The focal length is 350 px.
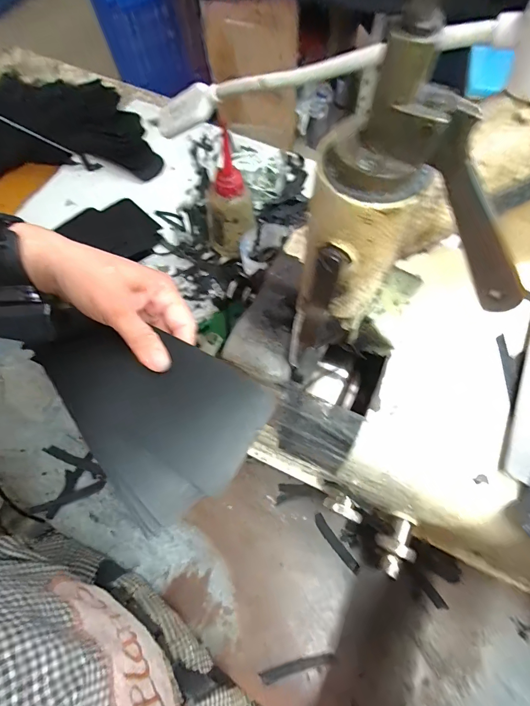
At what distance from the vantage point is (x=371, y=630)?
1.075 ft

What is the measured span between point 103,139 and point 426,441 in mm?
628

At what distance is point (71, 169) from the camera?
0.57 m

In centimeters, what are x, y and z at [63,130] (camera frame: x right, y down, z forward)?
(-32.5, -36.1, 56.5)

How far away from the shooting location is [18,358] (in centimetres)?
43.0

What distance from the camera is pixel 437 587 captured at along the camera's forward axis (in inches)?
13.26

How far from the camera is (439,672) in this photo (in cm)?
31.2

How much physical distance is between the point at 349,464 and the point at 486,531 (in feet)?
0.36

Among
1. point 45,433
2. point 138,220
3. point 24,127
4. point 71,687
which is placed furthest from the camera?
point 24,127

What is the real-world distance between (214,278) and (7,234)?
0.840 feet

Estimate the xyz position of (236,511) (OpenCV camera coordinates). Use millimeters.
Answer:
(-30, 171, 372)

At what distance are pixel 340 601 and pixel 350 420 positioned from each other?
0.20m

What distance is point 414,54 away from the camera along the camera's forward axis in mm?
100

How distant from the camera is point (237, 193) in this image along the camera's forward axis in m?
0.41

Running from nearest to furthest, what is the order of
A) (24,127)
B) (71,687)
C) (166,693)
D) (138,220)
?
(71,687)
(166,693)
(138,220)
(24,127)

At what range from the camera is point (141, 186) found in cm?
57.5

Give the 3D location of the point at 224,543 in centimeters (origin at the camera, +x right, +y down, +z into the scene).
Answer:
(-4.2, 20.0, 36.2)

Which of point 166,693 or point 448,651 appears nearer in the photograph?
point 166,693

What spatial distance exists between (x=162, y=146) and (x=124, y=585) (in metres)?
0.61

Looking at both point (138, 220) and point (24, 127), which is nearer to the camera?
point (138, 220)

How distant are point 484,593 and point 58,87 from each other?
84.1 centimetres

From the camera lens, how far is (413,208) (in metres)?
0.14

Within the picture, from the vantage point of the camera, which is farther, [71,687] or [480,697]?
[480,697]
